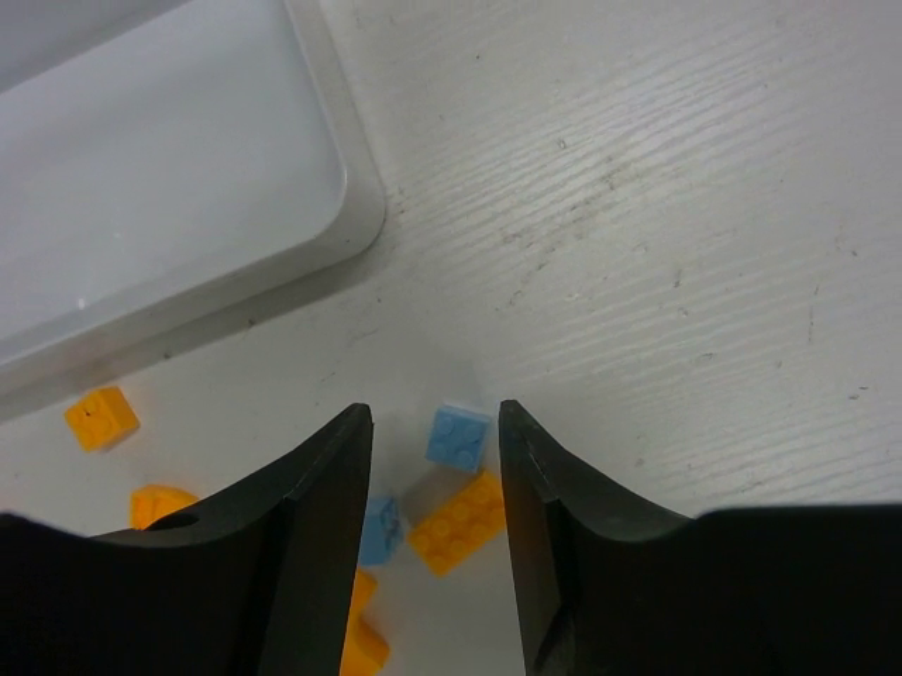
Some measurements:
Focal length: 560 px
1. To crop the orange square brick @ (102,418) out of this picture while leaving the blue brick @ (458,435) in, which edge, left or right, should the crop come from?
left
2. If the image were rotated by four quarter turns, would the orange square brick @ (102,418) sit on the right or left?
left
